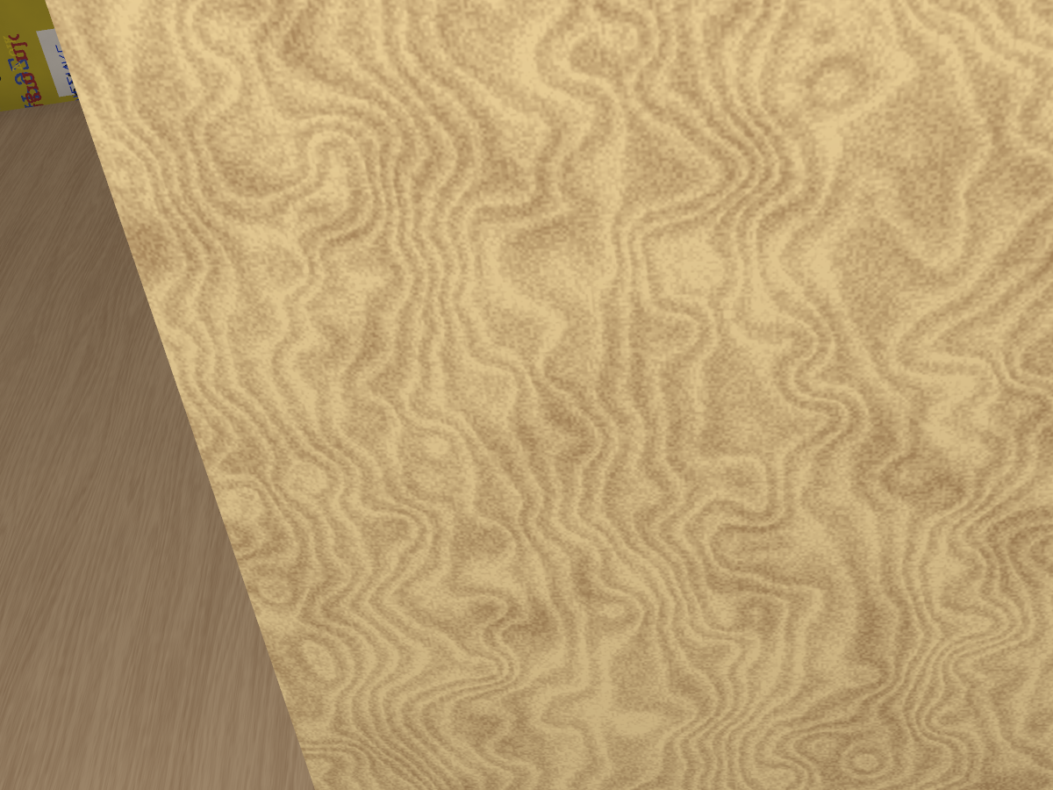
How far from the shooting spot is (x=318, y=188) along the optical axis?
5.68 inches

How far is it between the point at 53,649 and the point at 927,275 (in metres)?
0.584

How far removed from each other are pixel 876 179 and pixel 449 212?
0.048 meters

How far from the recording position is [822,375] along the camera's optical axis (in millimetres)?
152

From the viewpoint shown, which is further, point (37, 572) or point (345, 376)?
point (37, 572)

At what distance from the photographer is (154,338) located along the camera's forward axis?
2.875 feet

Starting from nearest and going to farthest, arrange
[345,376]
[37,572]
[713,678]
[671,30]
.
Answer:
[671,30]
[345,376]
[713,678]
[37,572]

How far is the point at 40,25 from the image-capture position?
1.250 m

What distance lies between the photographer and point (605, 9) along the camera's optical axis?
12.9 cm

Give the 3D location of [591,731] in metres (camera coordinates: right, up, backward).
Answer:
(0.010, -0.052, -0.195)

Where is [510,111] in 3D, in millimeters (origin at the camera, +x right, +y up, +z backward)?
(-2, 31, -136)

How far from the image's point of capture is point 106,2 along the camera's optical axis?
0.134 metres

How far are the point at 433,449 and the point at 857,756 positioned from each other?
84 millimetres

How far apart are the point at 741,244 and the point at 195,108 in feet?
0.208

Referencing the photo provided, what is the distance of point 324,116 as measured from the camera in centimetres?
13.9

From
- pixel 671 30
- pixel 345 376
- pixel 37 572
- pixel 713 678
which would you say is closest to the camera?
pixel 671 30

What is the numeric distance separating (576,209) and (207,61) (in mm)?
44

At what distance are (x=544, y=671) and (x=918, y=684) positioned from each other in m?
0.055

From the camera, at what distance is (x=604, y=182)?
14.0cm

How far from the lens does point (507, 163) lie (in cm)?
14.0

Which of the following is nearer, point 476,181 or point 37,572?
point 476,181

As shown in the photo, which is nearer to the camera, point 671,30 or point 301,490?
point 671,30

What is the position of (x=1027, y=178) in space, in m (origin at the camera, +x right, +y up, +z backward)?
(0.054, 0.023, -0.135)
